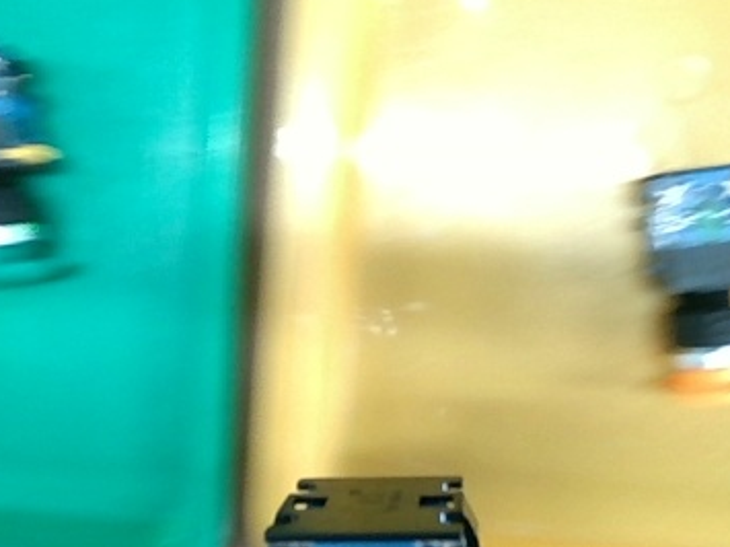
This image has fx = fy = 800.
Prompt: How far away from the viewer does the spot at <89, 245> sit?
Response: 29.8 cm.

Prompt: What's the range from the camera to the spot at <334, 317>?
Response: 28.4 cm.

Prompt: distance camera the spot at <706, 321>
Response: 25.8 cm.

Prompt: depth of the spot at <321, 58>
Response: 26.0 cm.

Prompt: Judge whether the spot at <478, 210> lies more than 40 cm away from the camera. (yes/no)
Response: No.

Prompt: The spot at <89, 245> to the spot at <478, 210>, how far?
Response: 14.1 cm.

